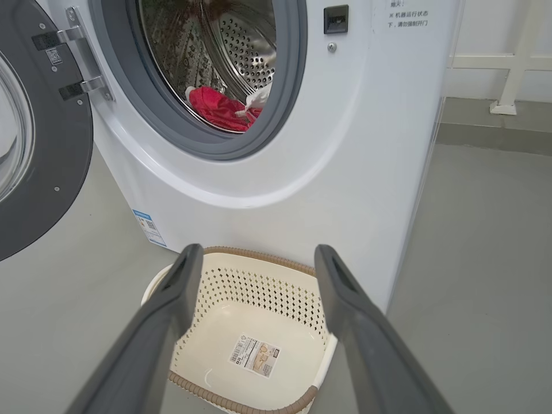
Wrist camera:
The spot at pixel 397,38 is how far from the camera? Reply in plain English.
Seen from the camera, the spot at pixel 397,38 lies at a depth of 22.9 cm.

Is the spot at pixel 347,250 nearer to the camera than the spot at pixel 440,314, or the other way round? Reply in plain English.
Of the spot at pixel 440,314 and the spot at pixel 347,250, the shallower in depth is the spot at pixel 347,250.

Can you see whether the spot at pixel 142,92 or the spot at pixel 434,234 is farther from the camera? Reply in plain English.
Of the spot at pixel 142,92 and the spot at pixel 434,234, the camera is farther from the spot at pixel 434,234.

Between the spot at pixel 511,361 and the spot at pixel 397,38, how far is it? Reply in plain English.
The vector from the spot at pixel 397,38 to the spot at pixel 511,361 has a length of 49.4 cm.

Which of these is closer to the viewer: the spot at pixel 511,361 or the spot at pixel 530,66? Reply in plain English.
Of the spot at pixel 511,361 and the spot at pixel 530,66, the camera is closer to the spot at pixel 511,361.

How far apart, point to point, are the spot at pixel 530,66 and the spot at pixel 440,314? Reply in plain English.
Going straight from the spot at pixel 530,66 to the spot at pixel 440,314 covers 77.9 cm.

